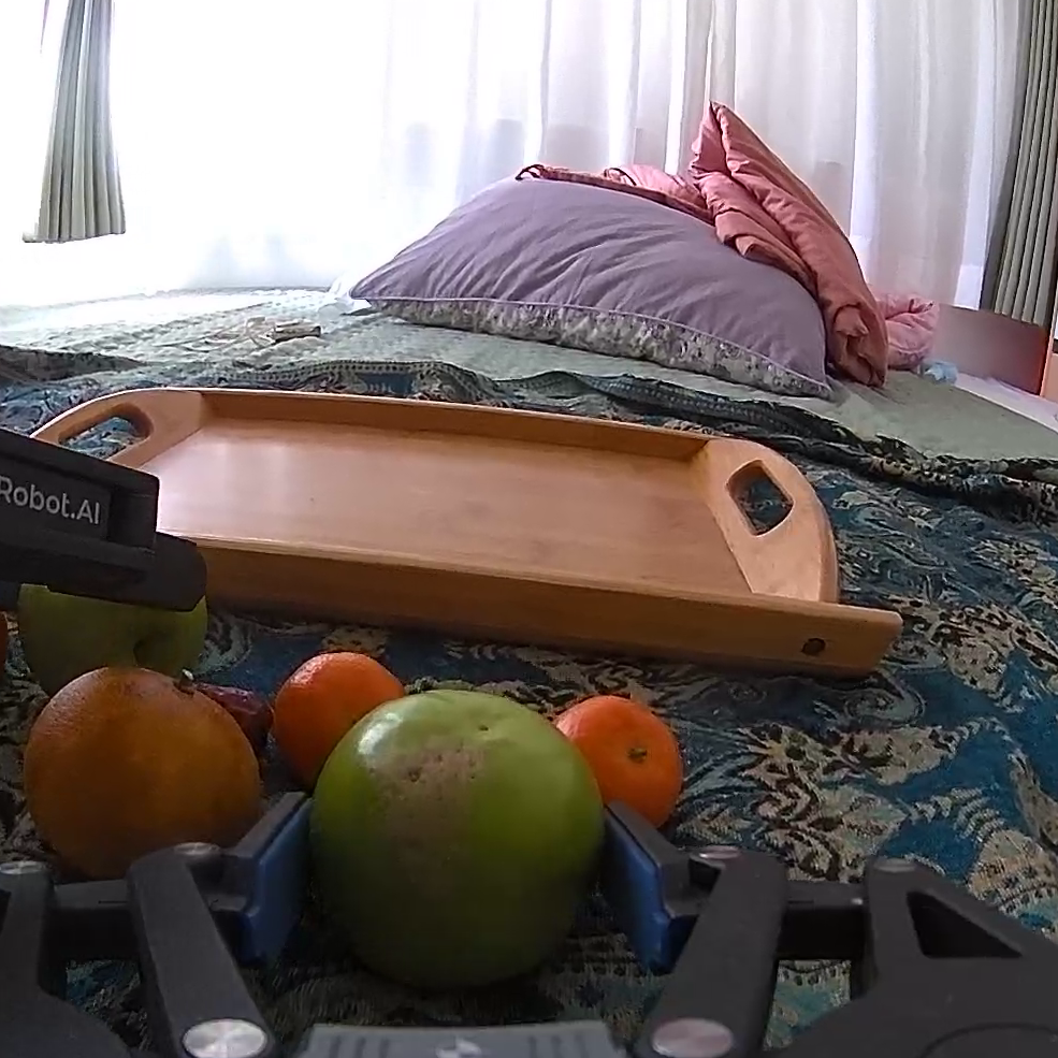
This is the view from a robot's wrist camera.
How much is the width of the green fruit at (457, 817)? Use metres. 0.04 m
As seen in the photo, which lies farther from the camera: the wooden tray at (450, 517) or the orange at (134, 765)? The wooden tray
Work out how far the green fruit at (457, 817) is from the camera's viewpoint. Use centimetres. 11 cm
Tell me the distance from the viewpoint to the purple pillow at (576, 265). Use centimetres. 98 cm
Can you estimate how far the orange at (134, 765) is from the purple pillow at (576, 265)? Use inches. 39 in
